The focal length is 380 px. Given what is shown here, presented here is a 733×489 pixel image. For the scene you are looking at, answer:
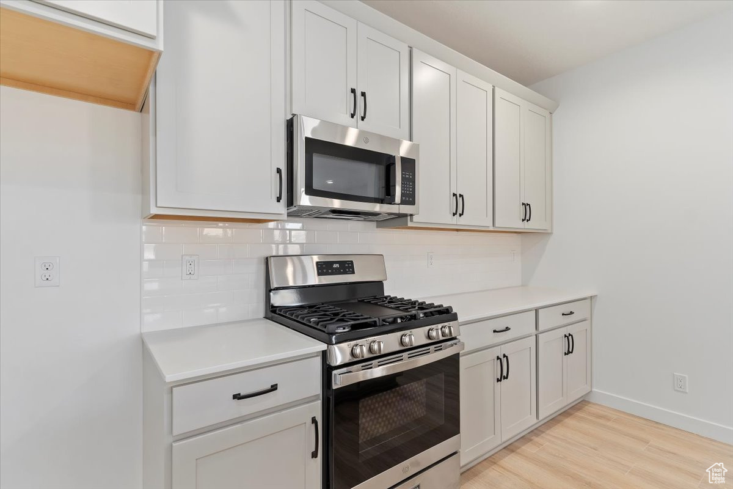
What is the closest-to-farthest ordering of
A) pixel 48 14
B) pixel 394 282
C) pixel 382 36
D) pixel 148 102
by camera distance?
pixel 48 14 → pixel 148 102 → pixel 382 36 → pixel 394 282

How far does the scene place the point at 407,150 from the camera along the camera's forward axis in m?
2.18

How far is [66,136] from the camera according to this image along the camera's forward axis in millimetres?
1540

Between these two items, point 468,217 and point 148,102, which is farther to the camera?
point 468,217

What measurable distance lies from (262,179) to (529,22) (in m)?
2.13

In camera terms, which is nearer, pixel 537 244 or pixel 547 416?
pixel 547 416

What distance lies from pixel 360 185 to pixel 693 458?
2.59 m

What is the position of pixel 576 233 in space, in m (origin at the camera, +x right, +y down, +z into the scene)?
(1.81, -0.10, 3.29)

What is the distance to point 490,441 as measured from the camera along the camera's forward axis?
7.33 ft

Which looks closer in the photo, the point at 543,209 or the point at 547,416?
the point at 547,416

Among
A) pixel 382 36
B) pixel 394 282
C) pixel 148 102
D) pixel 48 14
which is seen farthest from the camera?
pixel 394 282

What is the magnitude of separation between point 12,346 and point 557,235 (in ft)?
12.0

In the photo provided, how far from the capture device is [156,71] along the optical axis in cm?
144

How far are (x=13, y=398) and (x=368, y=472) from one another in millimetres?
1380

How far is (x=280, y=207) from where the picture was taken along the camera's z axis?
1.75 metres

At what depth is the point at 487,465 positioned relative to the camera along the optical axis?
7.39ft

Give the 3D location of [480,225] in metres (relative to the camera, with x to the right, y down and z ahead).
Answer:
(0.82, -0.13, 2.74)

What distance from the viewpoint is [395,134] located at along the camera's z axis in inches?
86.4

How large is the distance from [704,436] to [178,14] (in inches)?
152

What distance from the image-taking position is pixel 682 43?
2.70 metres

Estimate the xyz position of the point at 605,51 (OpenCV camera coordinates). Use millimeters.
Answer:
(1865, -1511, 2992)

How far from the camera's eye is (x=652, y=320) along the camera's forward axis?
2.87 metres

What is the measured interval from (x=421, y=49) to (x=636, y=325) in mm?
2583
